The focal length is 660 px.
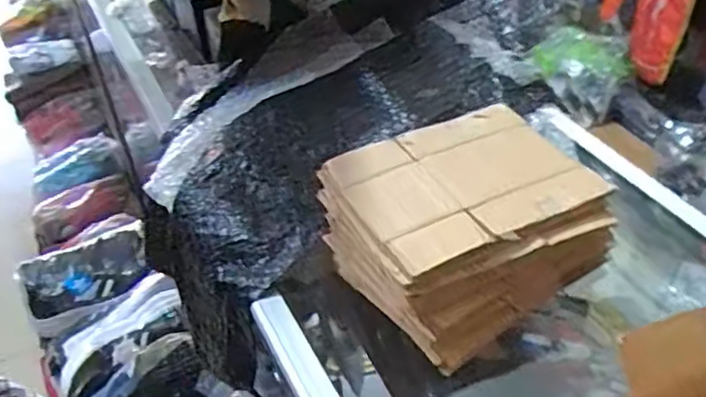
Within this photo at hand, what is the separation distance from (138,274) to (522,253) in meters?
1.031

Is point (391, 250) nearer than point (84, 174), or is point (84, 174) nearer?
point (391, 250)

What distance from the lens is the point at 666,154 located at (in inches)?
83.69

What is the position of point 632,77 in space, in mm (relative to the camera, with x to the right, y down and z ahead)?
(938, -404, 2228)

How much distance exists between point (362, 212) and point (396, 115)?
215mm

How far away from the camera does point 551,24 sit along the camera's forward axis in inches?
98.89

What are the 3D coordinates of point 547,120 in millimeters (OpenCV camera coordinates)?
(223, -89, 763)

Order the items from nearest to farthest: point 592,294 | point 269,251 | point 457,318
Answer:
point 457,318
point 269,251
point 592,294

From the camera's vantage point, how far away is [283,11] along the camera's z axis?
81.0cm

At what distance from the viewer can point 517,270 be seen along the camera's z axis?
1.767 feet

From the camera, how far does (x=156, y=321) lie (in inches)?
49.48

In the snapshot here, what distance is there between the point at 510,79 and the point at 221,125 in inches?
13.83

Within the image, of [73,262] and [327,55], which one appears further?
[73,262]

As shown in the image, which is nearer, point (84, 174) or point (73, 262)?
point (73, 262)

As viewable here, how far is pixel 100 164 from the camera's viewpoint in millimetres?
2239

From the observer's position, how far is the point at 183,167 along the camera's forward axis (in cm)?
72.6

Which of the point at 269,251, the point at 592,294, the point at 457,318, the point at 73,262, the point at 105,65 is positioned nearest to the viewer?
the point at 457,318

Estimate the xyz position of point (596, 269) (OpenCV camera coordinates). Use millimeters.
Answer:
(224, 66, 611)

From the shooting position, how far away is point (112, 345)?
1.245 metres

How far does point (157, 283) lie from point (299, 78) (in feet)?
2.258

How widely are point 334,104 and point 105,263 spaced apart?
2.842 ft

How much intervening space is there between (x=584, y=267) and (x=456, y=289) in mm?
143

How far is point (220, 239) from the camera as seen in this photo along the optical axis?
0.660m
